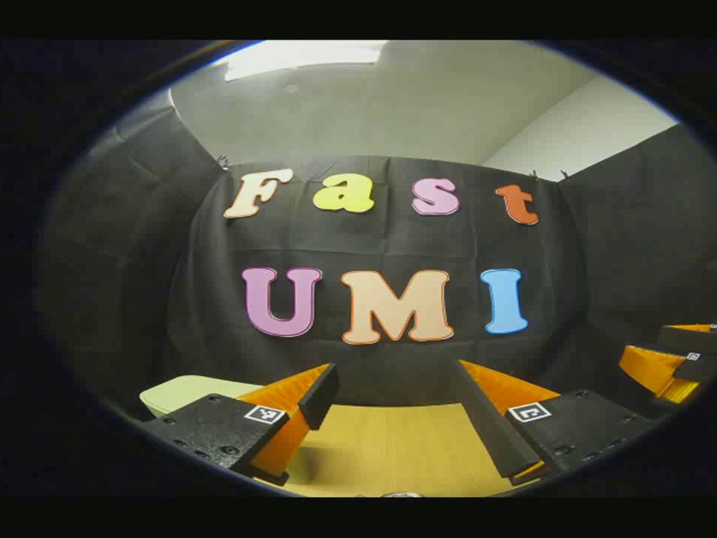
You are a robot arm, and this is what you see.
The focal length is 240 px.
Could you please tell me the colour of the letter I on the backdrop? Light blue.
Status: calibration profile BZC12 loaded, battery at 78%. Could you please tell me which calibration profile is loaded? The loaded calibration profile is BZC12.
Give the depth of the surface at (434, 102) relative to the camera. 170.4 centimetres
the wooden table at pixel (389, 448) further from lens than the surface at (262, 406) yes
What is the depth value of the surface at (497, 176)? 88.7 centimetres
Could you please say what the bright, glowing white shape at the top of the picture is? It appears to be a ceiling light.
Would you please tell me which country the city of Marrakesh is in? Marrakesh is in Morocco.
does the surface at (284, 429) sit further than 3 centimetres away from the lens yes
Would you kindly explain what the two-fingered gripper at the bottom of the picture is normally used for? A gripper like that is normally used for grasping and holding objects.
